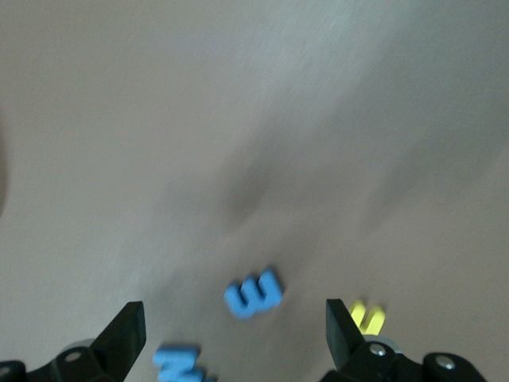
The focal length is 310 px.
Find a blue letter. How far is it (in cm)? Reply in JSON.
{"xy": [252, 294], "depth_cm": 21.5}
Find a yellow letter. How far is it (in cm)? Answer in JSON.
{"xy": [374, 321], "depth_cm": 21.3}
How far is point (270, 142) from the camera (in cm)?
20.5
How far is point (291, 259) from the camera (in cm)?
21.7
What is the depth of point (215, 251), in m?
0.22
